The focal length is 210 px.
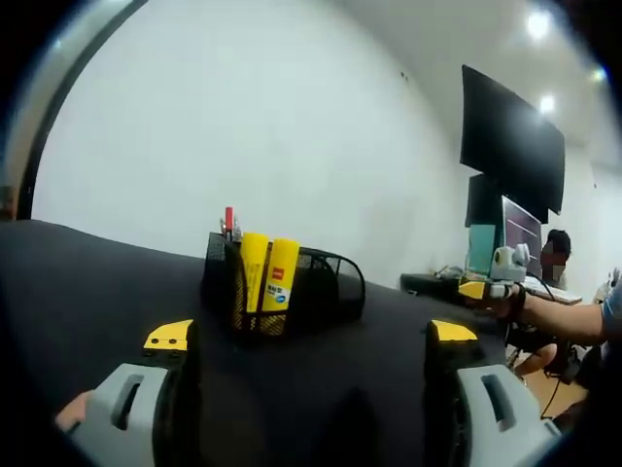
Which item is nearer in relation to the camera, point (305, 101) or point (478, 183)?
point (305, 101)

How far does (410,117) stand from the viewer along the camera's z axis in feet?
3.92

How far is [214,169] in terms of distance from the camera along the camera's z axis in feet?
1.73

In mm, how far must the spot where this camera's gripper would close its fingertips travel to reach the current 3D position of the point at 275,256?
100

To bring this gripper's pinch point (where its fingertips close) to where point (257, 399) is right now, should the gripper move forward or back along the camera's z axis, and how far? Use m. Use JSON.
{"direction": "back", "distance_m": 0.020}

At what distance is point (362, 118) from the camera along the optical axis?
90.2 centimetres

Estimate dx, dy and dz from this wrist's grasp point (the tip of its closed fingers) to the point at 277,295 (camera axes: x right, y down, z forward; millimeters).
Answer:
(-38, 13, 85)

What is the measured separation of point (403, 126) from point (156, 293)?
4.812 feet

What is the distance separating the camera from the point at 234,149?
1.825 ft

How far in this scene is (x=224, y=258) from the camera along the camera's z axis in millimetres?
219

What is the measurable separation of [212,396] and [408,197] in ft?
4.40

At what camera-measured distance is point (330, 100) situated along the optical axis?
30.20 inches

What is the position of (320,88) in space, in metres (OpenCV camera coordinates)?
(0.019, -0.634, 0.725)

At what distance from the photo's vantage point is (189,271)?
35.9cm

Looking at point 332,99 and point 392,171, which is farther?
point 392,171

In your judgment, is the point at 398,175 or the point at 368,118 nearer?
the point at 368,118

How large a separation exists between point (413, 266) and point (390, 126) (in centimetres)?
94.7

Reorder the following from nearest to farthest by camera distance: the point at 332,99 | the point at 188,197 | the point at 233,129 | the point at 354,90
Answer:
the point at 188,197 → the point at 233,129 → the point at 332,99 → the point at 354,90

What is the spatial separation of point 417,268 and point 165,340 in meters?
1.55

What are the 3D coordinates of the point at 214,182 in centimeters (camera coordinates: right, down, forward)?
(-29.4, -15.3, 53.2)

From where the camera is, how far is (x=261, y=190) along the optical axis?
63.7 centimetres

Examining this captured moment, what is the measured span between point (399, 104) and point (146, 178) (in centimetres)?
146.1

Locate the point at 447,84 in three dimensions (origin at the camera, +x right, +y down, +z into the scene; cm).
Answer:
(137.8, -157.7, 137.3)

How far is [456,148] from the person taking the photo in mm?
1765

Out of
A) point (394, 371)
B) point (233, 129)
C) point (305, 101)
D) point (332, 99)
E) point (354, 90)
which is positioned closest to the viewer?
point (394, 371)

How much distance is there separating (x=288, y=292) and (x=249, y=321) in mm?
53

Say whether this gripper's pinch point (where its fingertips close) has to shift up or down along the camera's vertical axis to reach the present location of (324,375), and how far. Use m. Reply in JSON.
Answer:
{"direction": "down", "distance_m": 0.074}
